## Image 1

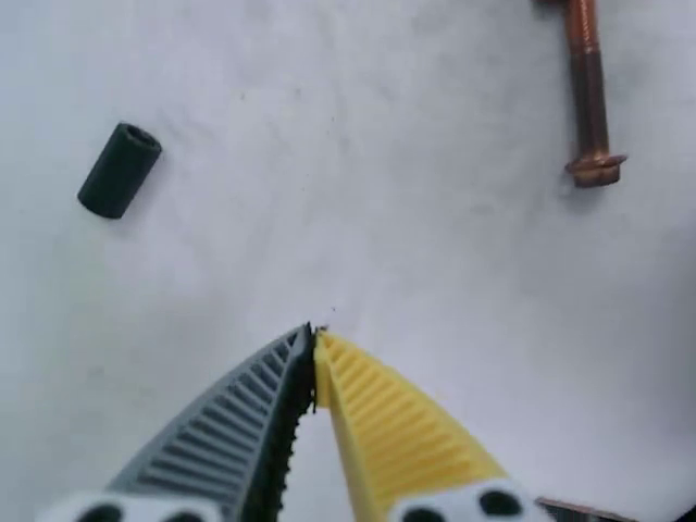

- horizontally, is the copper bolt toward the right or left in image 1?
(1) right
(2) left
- (1)
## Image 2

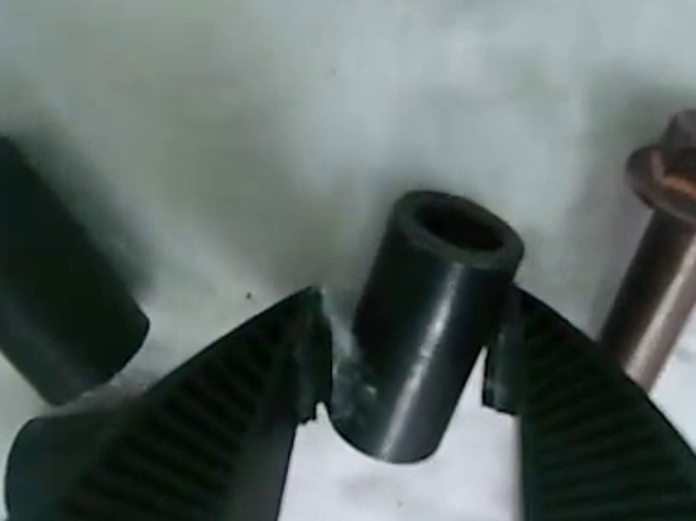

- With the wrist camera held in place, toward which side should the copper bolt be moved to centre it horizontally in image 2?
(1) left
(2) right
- (1)
